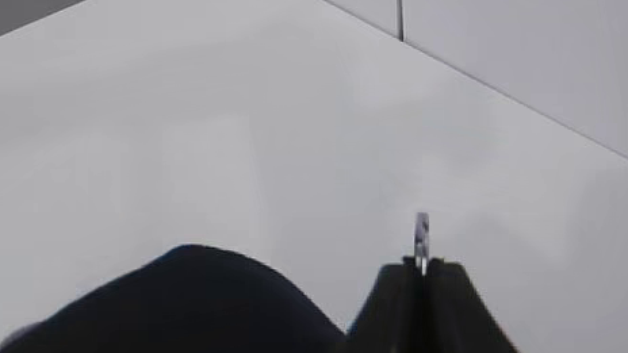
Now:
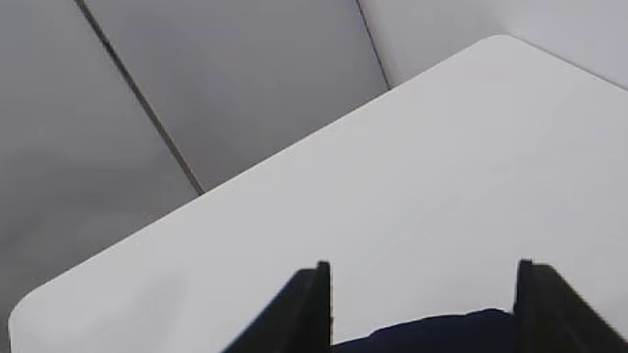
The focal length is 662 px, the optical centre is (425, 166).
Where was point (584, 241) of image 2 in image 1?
[302, 182]
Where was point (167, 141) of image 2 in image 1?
out of view
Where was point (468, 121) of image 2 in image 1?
[171, 44]
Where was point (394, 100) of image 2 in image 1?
[73, 16]
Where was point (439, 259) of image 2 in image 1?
[116, 210]
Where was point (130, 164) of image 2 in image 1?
out of view
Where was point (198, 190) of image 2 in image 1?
out of view
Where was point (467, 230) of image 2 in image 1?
[158, 174]
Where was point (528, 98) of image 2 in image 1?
[247, 21]
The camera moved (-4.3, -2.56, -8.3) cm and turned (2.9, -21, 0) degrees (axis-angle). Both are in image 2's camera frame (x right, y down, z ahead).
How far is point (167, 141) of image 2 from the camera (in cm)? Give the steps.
Same point in image 1: out of view, so can't triangulate
Depth ≈ 108.6 cm
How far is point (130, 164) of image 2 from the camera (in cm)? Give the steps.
Same point in image 1: out of view, so can't triangulate
Depth ≈ 106.4 cm
